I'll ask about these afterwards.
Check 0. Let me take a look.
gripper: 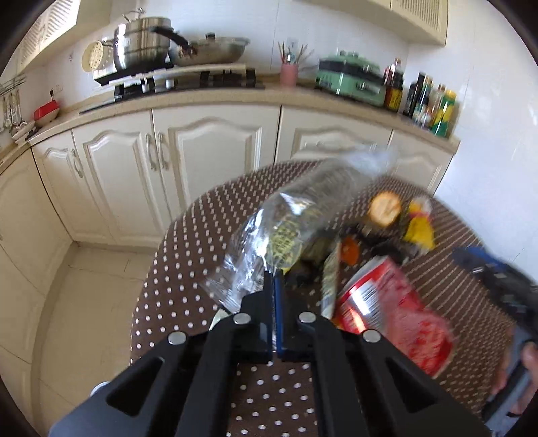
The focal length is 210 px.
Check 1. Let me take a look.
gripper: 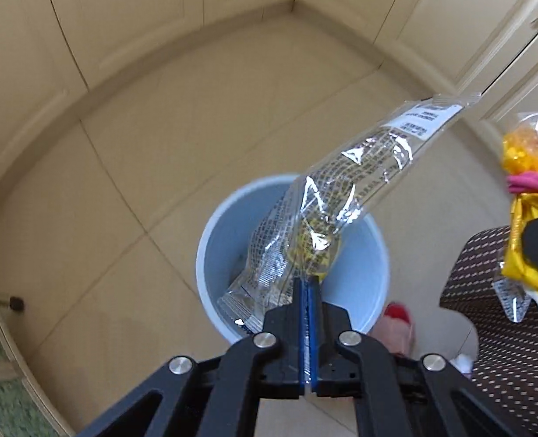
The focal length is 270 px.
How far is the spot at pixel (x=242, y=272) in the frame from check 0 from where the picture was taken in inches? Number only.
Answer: 5.5
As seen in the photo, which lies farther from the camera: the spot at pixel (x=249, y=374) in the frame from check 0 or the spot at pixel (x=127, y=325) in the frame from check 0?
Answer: spot at pixel (x=127, y=325) in the frame from check 0
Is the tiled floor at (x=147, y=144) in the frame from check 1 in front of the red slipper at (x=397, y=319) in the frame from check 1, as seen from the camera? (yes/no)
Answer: no
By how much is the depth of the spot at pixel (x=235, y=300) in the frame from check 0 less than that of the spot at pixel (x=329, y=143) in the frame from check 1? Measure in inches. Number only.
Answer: 21.5
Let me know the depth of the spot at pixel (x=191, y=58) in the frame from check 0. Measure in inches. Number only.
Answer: 20.2
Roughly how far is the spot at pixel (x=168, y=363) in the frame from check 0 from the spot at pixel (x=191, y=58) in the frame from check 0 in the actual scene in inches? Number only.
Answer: 32.1
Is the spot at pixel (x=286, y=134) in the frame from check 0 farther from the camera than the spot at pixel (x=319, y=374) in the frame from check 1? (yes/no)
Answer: yes
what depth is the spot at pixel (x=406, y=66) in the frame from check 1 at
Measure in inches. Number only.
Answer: 28.7
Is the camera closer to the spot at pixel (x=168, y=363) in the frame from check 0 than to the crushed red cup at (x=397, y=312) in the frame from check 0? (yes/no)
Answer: yes
